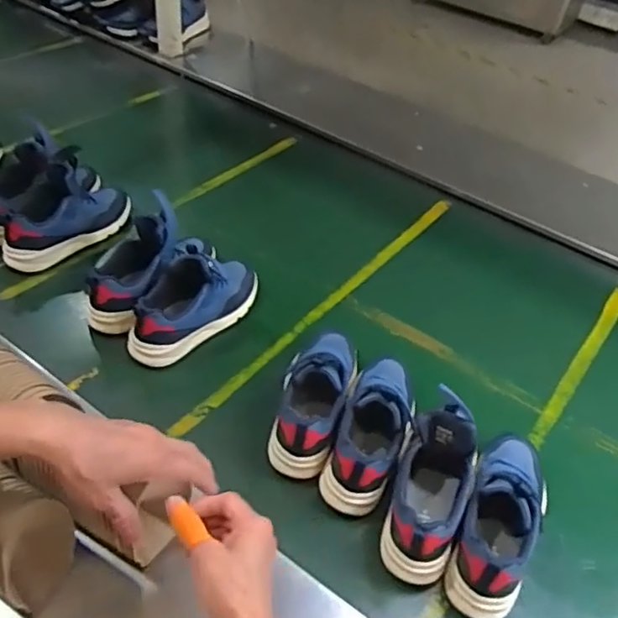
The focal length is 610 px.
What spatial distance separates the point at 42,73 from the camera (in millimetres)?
1369

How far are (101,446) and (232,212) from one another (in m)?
0.68

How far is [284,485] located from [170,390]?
0.649 ft

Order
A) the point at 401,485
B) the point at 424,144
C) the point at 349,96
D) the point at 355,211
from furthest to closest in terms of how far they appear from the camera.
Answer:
the point at 349,96 → the point at 424,144 → the point at 355,211 → the point at 401,485

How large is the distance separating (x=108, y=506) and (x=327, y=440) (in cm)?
27.5

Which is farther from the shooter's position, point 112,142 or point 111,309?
point 112,142

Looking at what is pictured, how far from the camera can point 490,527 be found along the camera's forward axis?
66.6 cm

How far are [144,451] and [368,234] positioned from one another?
0.66 metres

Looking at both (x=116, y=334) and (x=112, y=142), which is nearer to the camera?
(x=116, y=334)

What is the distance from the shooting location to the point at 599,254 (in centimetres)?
106.5

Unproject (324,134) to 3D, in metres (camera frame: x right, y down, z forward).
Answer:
(0.032, -0.359, 1.251)

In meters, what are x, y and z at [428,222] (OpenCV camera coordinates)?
(0.218, -0.157, 1.107)

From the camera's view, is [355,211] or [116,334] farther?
[355,211]

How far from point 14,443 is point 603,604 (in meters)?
0.59

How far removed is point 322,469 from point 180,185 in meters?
0.68

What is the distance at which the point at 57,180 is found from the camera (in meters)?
0.90

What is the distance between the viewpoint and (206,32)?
1.53m

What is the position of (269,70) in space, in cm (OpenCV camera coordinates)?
(-9.1, -55.8, 141.9)

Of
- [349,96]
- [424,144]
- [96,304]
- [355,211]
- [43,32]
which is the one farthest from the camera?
[43,32]

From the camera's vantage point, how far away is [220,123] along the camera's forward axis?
1286mm

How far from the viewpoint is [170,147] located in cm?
120.5

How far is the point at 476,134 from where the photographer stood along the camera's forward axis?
121.5cm

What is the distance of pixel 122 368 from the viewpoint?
2.638 feet
